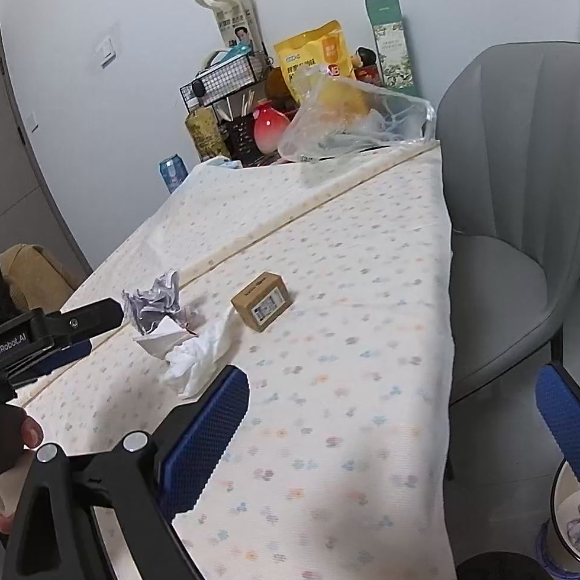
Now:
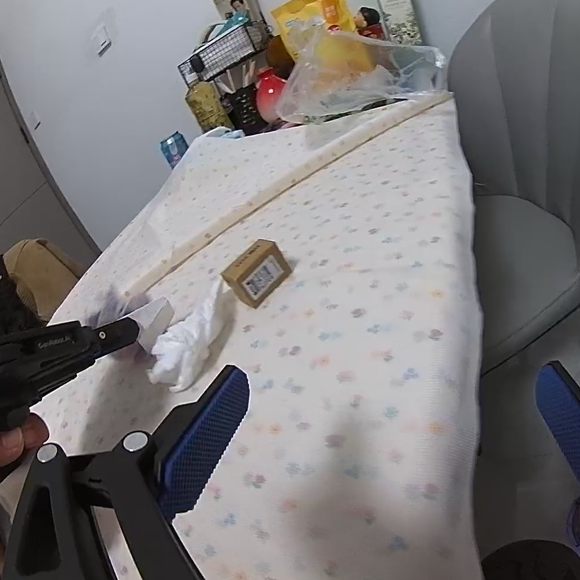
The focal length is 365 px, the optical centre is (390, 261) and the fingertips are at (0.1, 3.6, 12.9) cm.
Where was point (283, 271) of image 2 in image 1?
[285, 301]
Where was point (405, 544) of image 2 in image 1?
[390, 522]
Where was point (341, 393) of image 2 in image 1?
[338, 405]
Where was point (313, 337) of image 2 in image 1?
[313, 359]
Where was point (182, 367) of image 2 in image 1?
[190, 377]
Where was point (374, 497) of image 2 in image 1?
[363, 486]
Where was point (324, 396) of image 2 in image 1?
[323, 407]
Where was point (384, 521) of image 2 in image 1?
[370, 506]
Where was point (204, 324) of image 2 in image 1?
[213, 342]
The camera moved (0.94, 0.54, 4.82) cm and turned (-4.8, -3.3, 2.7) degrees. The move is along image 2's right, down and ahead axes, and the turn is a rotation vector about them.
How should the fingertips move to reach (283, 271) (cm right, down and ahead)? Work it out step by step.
Match in image 1: (285, 301)
Lens distortion: small
With the camera's turn undone = (285, 301) rotated by (4.8, 3.3, -2.7) degrees = (309, 274)
Parallax in x = 309 - 283 = 26 px
Pixels from centre = 309 - 390 = -81 px
Depth = (focal length · move right - pixels from centre · move ahead) / parallax = (365 · 0.94 - (-81) · 4.82) / 26 = (343.1 - (-390.42)) / 26 = 733.52 / 26 = 28.2 cm
Right of the camera ≈ -8.6 cm
Down from the camera ≈ 0.8 cm
From the fingertips = (right, down, depth) - fingertips = (-8.6, 0.8, 28.2) - (0.1, 3.6, 12.9) = (-8.7, -2.8, 15.3) cm
Is that point where the fingertips would close? no
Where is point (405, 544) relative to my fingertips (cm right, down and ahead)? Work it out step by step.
Match in image 1: (390, 522)
Lens distortion: too large to triangulate
Depth ≈ 11.6 cm
Right of the camera ≈ 0.6 cm
Down from the camera ≈ 11.6 cm
From the fingertips = (right, down, depth) - fingertips = (0.6, 11.6, 11.6) - (0.1, 3.6, 12.9) = (0.5, 8.0, -1.3) cm
Is that point where the fingertips would close? no
